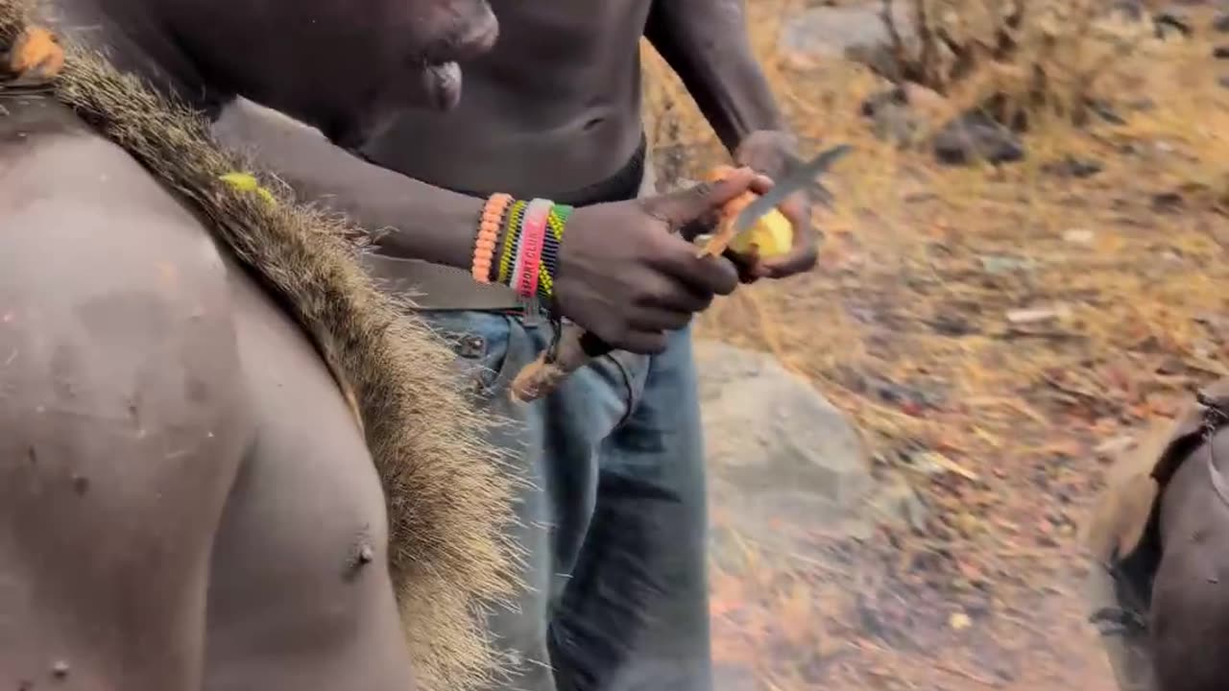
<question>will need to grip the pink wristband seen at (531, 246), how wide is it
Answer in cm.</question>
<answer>1.2 centimetres.</answer>
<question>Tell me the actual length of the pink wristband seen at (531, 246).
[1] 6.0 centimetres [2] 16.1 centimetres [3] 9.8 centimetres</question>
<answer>[1] 6.0 centimetres</answer>
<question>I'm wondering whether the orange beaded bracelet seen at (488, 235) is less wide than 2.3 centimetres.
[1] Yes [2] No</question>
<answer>[1] Yes</answer>
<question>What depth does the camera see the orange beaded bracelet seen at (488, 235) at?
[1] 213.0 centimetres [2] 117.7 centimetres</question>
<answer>[2] 117.7 centimetres</answer>
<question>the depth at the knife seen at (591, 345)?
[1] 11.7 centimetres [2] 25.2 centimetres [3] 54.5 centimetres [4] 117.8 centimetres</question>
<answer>[4] 117.8 centimetres</answer>
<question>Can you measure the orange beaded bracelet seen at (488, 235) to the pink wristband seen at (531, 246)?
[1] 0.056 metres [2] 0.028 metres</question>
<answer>[2] 0.028 metres</answer>
